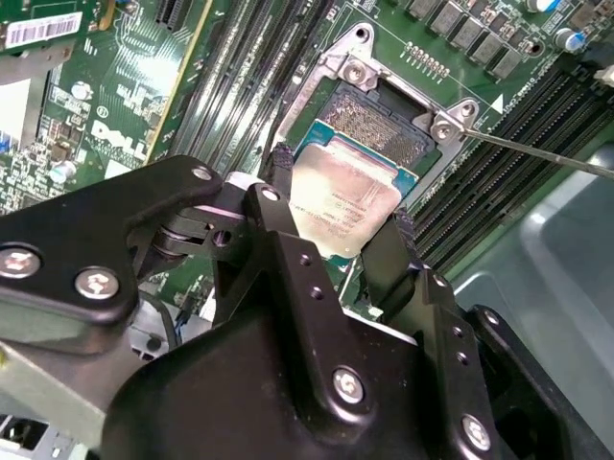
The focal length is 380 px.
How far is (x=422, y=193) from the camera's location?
18.7 cm

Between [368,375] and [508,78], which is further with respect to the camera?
[508,78]

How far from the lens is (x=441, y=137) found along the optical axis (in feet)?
0.54

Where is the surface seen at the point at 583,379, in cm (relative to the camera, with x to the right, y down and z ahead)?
(10.0, 5.5, 13.6)

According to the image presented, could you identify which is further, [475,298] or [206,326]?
[206,326]

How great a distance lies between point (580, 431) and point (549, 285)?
0.321 ft

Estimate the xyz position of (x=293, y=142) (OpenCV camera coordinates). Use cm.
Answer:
(-0.6, -3.9, 17.5)

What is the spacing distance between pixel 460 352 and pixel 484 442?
2.2 cm

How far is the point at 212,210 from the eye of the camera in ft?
0.33

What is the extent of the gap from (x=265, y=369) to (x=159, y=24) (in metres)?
0.14

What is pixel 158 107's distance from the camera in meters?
0.17

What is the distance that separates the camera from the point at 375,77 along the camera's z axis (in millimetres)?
156

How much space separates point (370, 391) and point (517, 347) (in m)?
0.06

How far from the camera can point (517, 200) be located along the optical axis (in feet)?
0.60

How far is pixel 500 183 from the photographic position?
0.586 ft

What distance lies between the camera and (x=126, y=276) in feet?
0.21

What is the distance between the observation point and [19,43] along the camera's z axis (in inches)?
4.11

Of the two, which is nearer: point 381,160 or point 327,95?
point 381,160

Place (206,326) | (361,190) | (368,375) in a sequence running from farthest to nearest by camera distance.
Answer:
(206,326), (361,190), (368,375)

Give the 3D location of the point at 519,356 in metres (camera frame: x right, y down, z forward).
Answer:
(0.056, 0.034, 0.099)

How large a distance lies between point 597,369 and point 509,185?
8.4 centimetres

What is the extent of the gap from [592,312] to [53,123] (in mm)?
245

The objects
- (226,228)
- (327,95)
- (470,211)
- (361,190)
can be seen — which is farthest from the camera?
(470,211)
